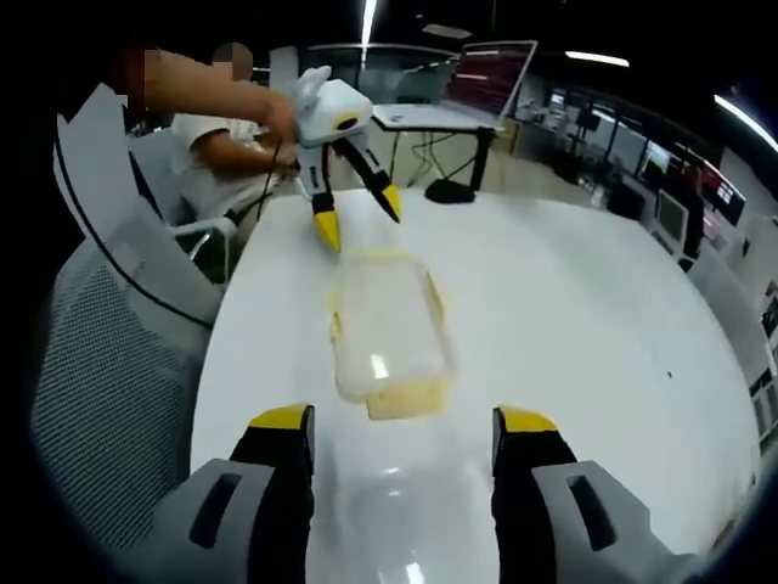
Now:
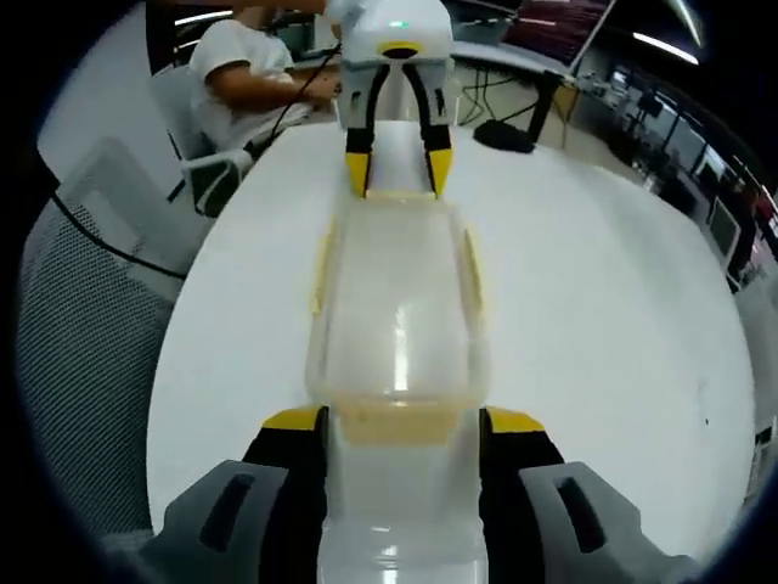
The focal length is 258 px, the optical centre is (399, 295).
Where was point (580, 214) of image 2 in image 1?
[516, 244]
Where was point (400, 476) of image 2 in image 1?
[411, 439]
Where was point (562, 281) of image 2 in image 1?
[503, 296]
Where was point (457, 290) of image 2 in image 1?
[426, 313]
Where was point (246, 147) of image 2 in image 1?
[226, 215]
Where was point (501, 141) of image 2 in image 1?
[447, 197]
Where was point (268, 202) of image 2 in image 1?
[272, 265]
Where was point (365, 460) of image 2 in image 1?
[384, 432]
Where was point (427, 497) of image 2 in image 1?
[434, 452]
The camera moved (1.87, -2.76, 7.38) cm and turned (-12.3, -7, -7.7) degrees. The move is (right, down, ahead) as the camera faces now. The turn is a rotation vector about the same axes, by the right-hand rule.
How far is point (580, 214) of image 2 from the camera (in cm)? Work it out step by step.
In image 1: (516, 244)
Lens distortion: too large to triangulate
Estimated depth: about 24.8 cm
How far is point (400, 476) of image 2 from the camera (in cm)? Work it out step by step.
In image 1: (411, 439)
Lens distortion: too large to triangulate
Estimated depth: about 11.6 cm
